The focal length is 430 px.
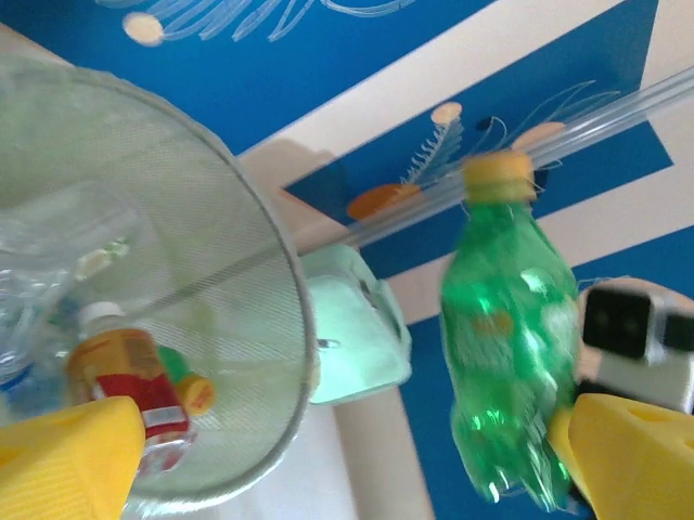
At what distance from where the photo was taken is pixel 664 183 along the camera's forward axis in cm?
74.2

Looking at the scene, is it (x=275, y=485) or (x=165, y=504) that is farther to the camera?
(x=275, y=485)

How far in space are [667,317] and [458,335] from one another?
13.0 centimetres

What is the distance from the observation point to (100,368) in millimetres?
276

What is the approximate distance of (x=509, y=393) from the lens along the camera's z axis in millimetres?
186

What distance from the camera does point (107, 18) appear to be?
0.411 meters

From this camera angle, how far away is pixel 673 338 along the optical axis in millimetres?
232

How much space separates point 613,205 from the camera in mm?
772

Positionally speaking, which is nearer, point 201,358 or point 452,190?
point 201,358

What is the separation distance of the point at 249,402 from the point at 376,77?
447 millimetres

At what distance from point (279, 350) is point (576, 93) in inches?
26.67

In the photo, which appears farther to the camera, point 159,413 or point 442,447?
point 442,447

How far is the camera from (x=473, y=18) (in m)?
0.523

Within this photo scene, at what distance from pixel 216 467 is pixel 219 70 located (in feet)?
1.417

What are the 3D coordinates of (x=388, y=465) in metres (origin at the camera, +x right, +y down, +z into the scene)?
(0.083, 0.416, 0.856)

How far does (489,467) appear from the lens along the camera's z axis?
19.9cm

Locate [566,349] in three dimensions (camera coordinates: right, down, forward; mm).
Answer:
(95, 39, 184)

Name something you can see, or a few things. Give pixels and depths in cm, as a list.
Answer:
- red-labelled bottle (135, 385): 27.3 cm
